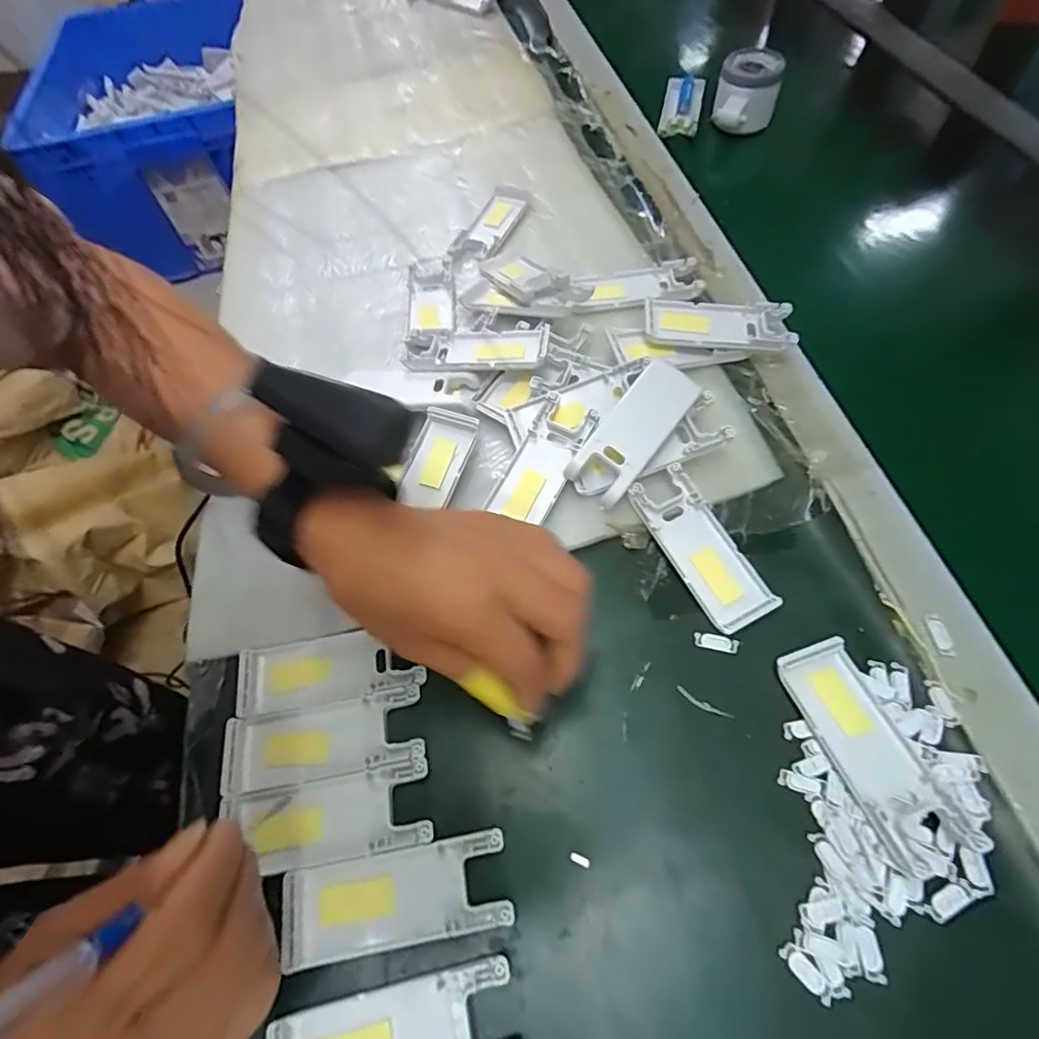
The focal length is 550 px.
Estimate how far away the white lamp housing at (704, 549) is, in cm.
33.2
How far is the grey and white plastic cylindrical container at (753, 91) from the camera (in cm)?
54.8
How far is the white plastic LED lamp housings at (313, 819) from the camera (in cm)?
27.9
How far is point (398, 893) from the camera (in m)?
0.258
